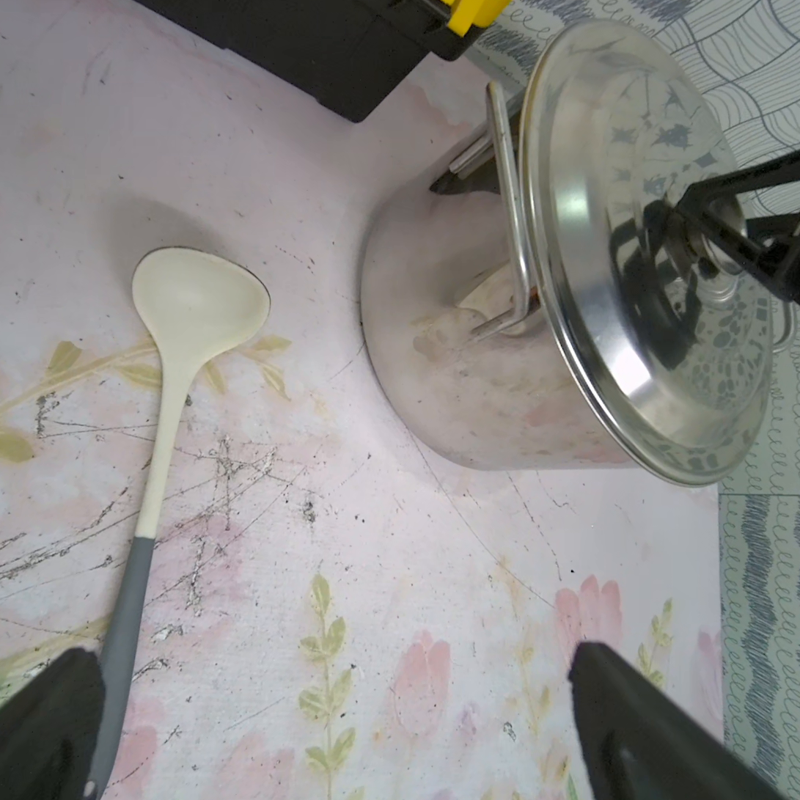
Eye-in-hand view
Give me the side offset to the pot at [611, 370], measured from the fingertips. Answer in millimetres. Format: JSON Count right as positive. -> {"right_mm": 137}
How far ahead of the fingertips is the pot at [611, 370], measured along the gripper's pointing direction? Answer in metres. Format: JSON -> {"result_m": 0.160}
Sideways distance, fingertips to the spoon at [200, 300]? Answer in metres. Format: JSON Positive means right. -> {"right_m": -0.082}
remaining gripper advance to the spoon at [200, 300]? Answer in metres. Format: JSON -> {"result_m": 0.232}
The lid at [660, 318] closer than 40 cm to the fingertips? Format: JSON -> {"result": true}
